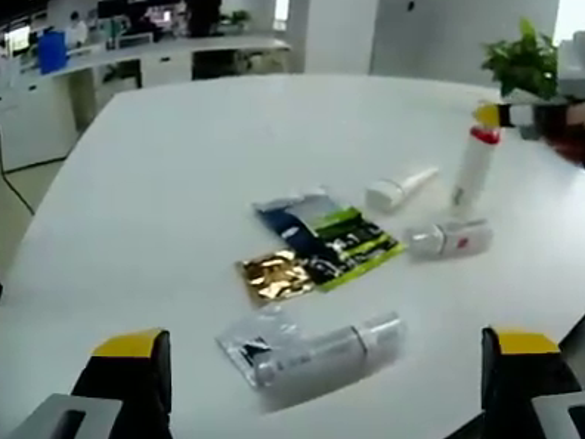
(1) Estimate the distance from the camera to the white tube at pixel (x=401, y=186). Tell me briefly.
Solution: Roughly 411 mm.
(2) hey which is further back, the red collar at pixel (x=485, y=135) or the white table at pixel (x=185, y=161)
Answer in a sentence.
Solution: That's the white table.
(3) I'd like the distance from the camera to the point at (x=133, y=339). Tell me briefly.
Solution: Close to 96 mm.
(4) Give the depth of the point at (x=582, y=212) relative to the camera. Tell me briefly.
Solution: About 414 mm from the camera.
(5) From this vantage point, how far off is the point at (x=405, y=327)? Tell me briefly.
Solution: About 260 mm.
